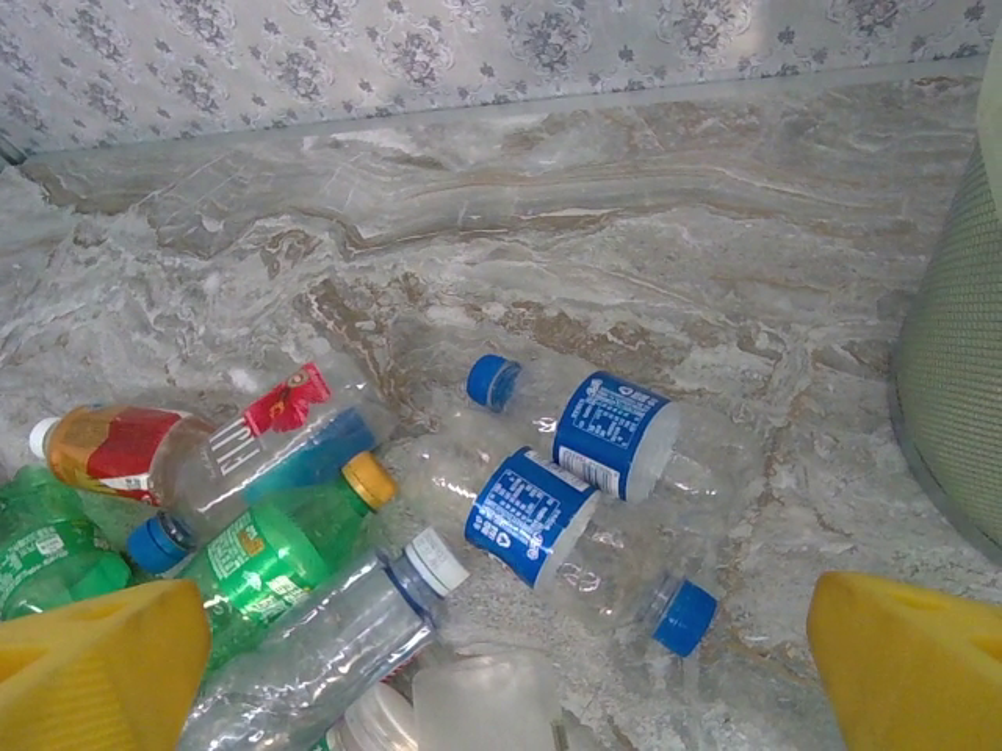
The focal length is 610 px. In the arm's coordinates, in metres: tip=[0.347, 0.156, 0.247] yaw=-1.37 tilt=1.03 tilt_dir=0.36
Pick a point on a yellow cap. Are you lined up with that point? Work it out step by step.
Yellow cap: pixel (367, 476)
Spot straight below the gripper: (639, 706)
Gap right in the image ≈ -0.122 m
Gap up in the image ≈ 0.107 m
Image right, in the arm's axes = (cos(yaw), sin(yaw)) = (cos(-1.37), sin(-1.37)) = (0.199, -0.980)
Image up, in the arm's axes = (-sin(yaw), cos(yaw)) = (0.980, 0.199)
Move = gap right * image right + gap up * image up = -0.122 * (0.199, -0.980) + 0.107 * (0.980, 0.199) = (0.081, 0.141) m
New position = tip + move = (0.347, 0.156) + (0.081, 0.141) = (0.428, 0.297) m
Distance to move = sqrt(0.081^2 + 0.141^2) = 0.163 m
Lined up (within 0.02 m)? 0.163 >= 0.02, so no
